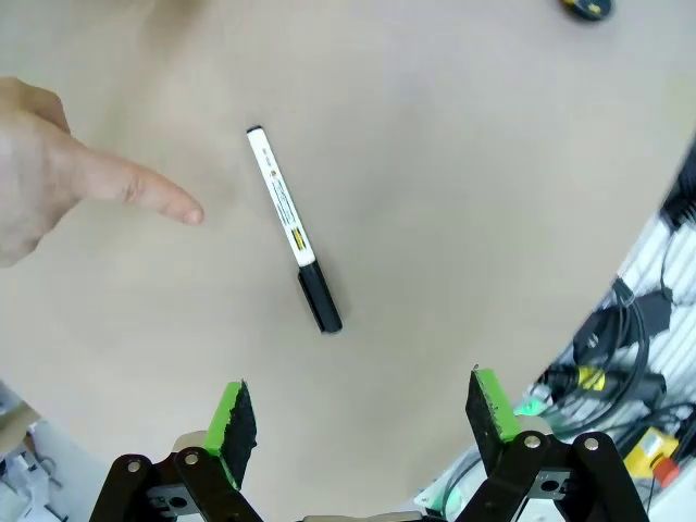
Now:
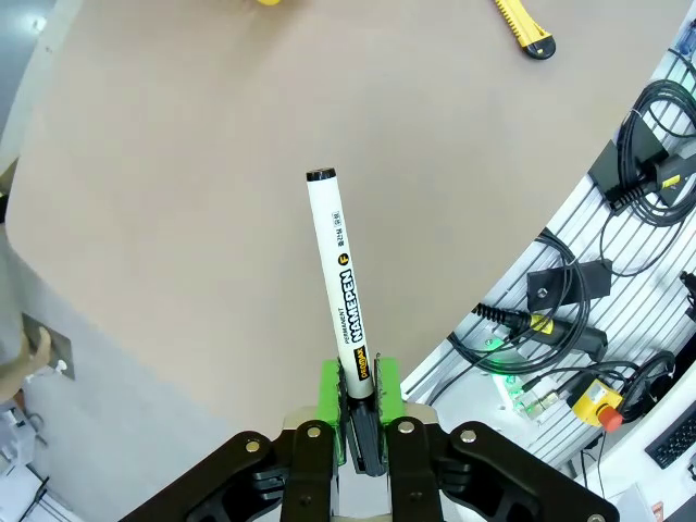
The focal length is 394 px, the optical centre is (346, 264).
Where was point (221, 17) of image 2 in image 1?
[114, 14]
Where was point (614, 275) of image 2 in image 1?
[673, 305]
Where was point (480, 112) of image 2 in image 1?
[515, 108]
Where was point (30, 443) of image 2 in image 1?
[45, 485]
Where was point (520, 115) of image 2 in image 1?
[575, 110]
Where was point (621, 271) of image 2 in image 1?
[681, 298]
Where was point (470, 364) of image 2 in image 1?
hidden
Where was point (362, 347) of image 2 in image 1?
moved
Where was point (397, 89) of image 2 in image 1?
[378, 82]
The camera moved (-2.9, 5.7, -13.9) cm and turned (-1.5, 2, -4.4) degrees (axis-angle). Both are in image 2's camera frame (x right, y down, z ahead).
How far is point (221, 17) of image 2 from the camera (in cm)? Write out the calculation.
Match in image 1: (114, 14)
Lens distortion: too large to triangulate
Depth by eye ≈ 33.1 cm
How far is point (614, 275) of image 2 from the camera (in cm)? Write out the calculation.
Match in image 1: (673, 305)
Lens distortion: too large to triangulate
Depth by eye ≈ 53.9 cm
